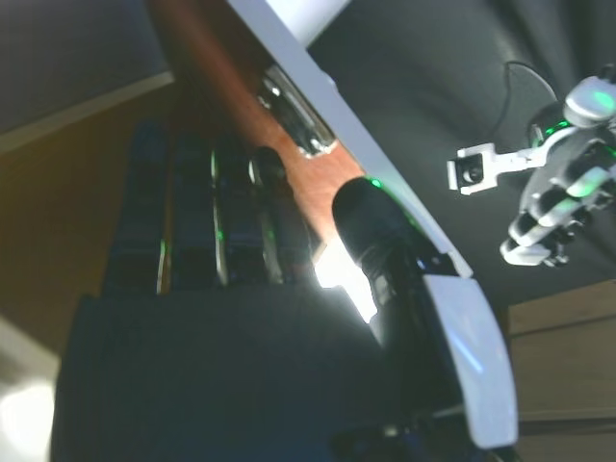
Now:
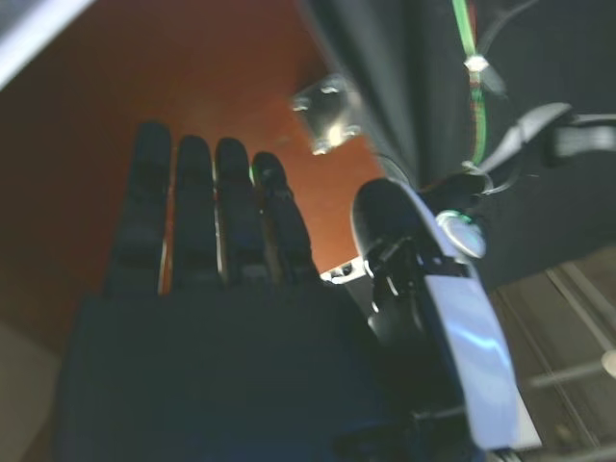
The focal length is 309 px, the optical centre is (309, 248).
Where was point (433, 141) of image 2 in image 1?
[593, 71]
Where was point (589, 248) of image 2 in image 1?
out of view
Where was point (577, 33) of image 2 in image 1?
out of view
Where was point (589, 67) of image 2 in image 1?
out of view
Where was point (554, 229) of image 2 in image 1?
out of view
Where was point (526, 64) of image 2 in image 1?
out of view
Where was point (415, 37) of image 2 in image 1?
out of view
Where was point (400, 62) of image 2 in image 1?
out of view
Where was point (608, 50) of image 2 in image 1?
out of view
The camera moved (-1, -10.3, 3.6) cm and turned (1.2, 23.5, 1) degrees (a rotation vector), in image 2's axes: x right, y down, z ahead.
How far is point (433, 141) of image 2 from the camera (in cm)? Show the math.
Match in image 1: (593, 71)
Lens distortion: too large to triangulate
Estimated depth ~ 79.4 cm
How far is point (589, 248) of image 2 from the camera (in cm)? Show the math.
Match in image 1: out of view, so can't triangulate
Estimated depth ~ 100.3 cm
